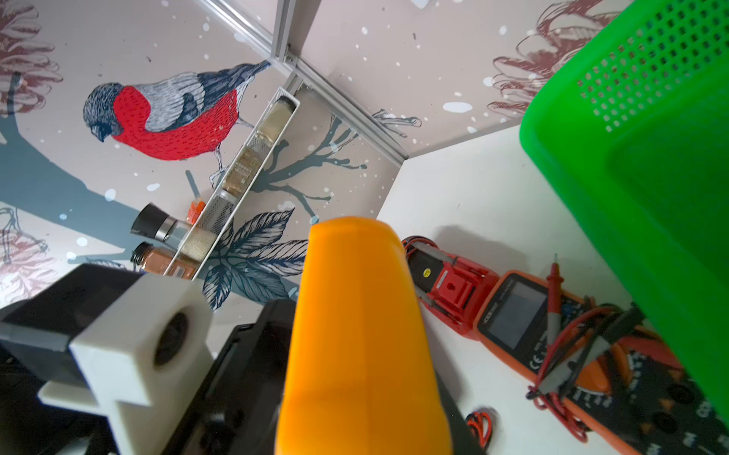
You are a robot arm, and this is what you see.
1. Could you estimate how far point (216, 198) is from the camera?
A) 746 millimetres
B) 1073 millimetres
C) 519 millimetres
C)
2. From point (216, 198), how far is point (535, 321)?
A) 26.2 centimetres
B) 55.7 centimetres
B)
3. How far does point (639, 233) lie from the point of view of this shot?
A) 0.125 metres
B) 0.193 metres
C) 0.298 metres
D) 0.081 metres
B)
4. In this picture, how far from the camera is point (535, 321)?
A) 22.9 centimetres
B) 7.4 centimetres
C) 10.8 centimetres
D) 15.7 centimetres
A)
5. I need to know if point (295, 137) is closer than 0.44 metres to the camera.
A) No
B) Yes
A)
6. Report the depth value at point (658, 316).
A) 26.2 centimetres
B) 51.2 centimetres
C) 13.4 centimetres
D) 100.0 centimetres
C)
